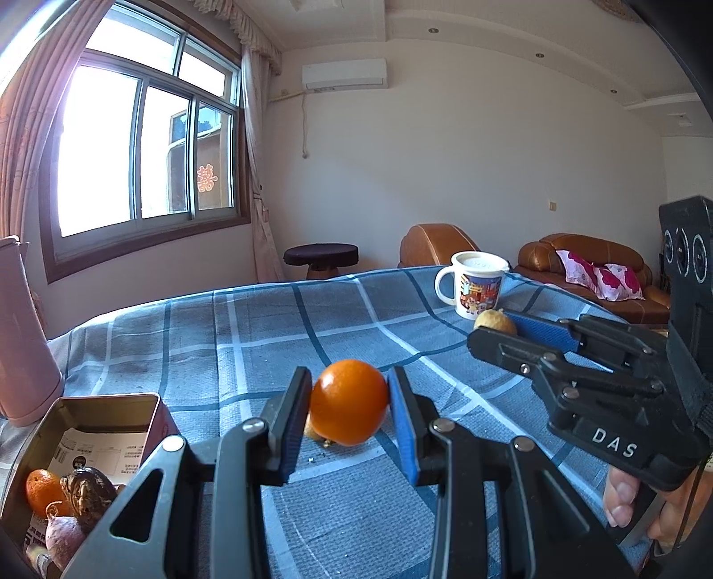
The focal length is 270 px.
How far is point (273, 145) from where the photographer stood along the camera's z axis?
2.226 metres

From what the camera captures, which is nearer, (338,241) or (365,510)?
(365,510)

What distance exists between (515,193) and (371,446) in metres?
2.768

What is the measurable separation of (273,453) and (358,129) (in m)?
2.625

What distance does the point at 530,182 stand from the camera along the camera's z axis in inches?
80.71

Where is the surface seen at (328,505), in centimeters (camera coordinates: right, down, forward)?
(-1.4, 13.5, 14.6)

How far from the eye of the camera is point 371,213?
238.4cm

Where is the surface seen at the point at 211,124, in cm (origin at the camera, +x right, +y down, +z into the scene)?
(-107.9, -141.7, 159.9)

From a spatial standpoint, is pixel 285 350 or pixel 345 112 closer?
pixel 285 350

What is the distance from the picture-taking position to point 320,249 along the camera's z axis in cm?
216.6

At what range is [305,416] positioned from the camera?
0.098 metres

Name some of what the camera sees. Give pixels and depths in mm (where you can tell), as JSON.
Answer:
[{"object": "blue plaid tablecloth", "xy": [268, 339], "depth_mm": 355}, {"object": "dark wrinkled fruit", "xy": [89, 492]}]

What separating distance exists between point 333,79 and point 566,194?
2597 mm

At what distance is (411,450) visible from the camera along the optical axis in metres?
0.071

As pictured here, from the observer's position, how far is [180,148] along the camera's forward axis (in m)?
1.329

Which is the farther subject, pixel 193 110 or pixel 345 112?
pixel 345 112

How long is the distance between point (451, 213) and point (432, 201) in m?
0.204

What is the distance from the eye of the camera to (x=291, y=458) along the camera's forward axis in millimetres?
76
